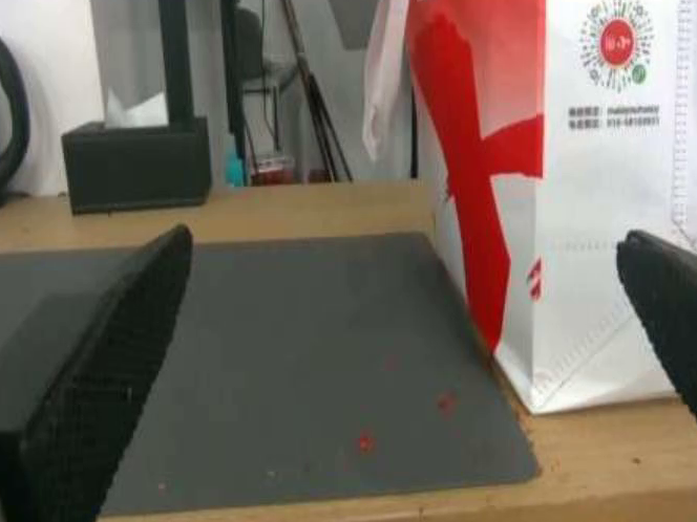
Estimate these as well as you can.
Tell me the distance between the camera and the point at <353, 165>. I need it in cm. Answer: 308.2
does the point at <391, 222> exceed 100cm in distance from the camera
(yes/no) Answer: no
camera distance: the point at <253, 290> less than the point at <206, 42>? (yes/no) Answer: yes
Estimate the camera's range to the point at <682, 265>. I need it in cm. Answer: 10.0
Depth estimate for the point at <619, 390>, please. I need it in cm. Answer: 35.2
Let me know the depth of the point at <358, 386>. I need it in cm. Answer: 40.1
